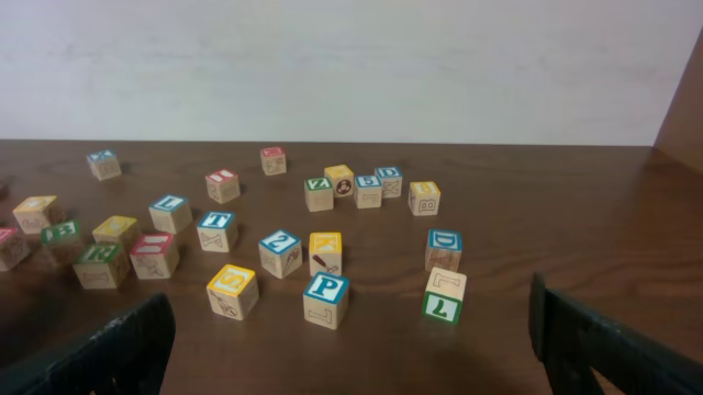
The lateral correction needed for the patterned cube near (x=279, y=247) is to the left.
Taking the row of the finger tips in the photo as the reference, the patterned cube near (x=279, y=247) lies above it.
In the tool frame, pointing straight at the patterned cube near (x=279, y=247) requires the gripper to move down.
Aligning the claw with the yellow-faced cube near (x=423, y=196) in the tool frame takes 3.5 inches right and 4.2 inches down.
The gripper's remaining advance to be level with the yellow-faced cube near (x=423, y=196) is 12.5 inches.
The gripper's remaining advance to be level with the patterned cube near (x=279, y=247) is 8.3 inches.
